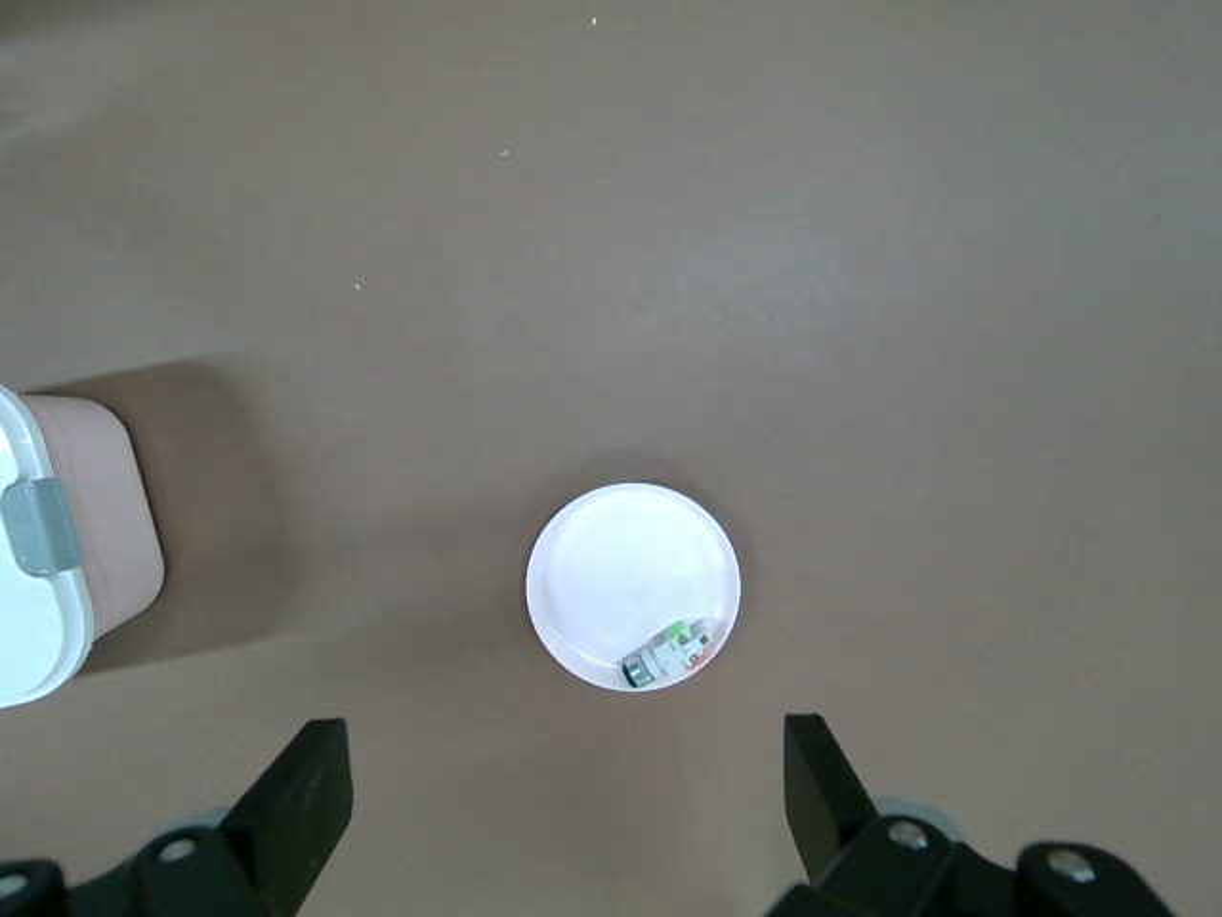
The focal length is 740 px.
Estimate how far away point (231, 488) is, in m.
0.65
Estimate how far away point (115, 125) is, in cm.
61.4
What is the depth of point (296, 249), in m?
0.62
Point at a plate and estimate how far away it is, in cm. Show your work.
Pixel: (631, 562)
Edge pixels: (527, 588), (739, 588)
Size in pixels = 739 - 527 = 212 px
Real size ≈ 18.3 cm
Distance from the camera = focal length × real size / size in pixels = 740 × 18.3 / 212 = 63.9 cm
